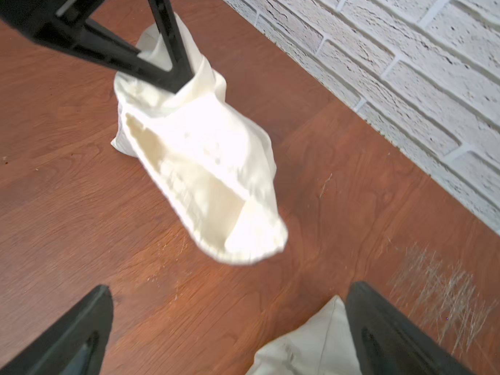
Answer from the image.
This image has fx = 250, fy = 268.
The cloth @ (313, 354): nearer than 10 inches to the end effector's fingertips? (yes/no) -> yes
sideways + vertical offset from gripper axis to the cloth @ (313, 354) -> 3.1 inches right, then 7.1 inches down
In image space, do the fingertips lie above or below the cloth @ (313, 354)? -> above
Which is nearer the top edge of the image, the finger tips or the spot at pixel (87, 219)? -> the spot at pixel (87, 219)
